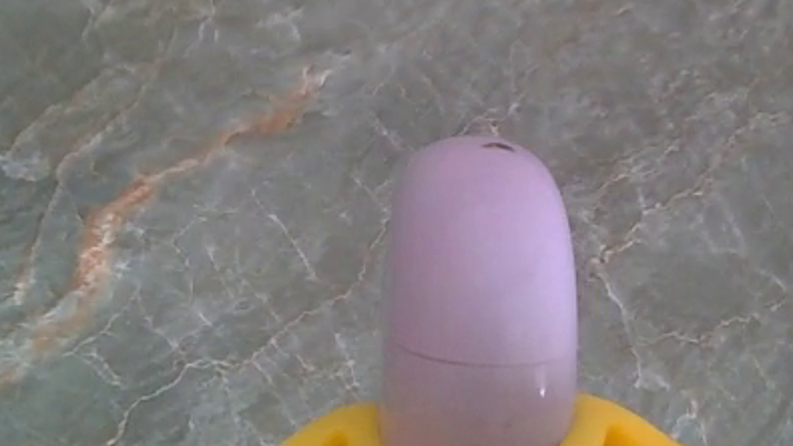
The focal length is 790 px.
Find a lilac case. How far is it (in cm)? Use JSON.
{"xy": [478, 320], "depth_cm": 7.4}
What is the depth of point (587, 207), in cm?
27.5
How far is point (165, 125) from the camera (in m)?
0.213
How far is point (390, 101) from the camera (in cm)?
24.9
